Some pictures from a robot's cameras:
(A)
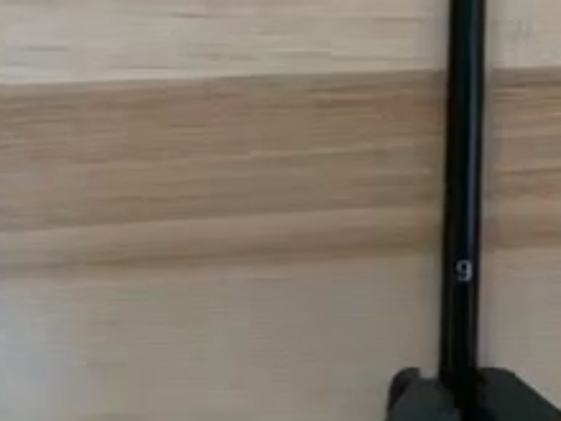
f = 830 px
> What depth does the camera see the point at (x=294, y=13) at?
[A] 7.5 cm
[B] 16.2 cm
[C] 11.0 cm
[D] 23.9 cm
C
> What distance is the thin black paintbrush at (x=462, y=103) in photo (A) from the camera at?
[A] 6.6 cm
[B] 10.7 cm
B
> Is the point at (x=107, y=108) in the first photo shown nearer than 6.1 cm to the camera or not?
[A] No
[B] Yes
A
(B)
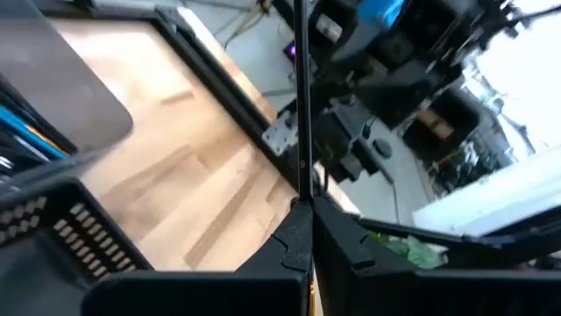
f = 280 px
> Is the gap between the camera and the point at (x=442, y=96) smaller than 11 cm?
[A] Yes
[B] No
B
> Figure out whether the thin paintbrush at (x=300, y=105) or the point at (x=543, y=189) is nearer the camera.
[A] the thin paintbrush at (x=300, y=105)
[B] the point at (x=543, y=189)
A
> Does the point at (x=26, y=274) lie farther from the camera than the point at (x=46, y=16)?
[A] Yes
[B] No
B
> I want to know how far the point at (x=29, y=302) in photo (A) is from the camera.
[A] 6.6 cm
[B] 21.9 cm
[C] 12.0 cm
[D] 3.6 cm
C
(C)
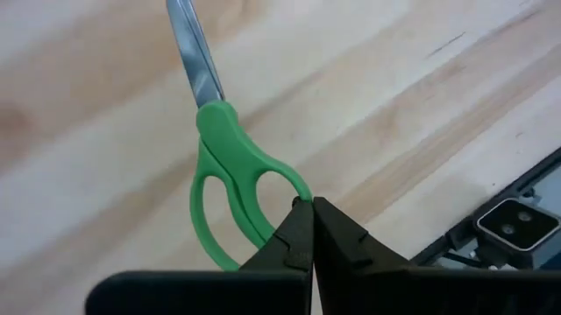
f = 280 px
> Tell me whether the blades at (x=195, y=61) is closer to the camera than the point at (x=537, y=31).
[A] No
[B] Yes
B
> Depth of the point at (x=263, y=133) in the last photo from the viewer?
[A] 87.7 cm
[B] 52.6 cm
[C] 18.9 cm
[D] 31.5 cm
C
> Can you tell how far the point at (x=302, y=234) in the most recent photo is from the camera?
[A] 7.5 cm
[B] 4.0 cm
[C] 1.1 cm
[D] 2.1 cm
A
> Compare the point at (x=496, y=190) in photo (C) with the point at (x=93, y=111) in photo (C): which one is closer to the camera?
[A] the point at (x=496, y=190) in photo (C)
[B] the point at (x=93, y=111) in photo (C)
B
